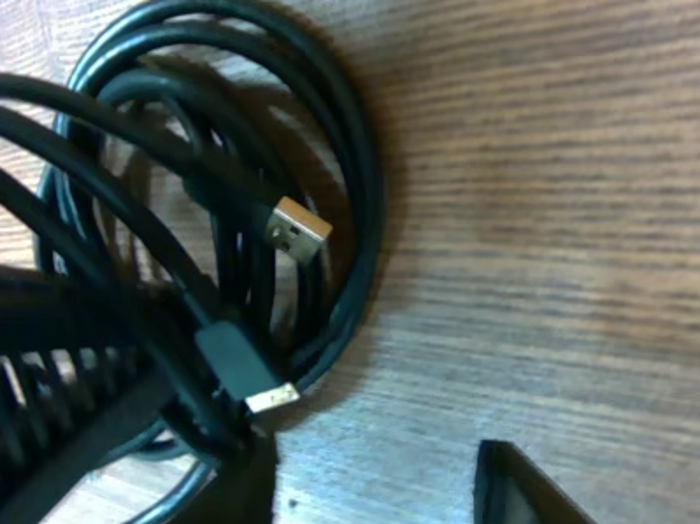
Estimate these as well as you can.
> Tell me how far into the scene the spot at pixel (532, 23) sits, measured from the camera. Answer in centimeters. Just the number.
10.3
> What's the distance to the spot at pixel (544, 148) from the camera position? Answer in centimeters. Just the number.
10.6
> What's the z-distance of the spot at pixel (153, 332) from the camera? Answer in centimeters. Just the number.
12.6
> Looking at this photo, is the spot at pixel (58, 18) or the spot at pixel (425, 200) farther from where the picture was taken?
spot at pixel (58, 18)
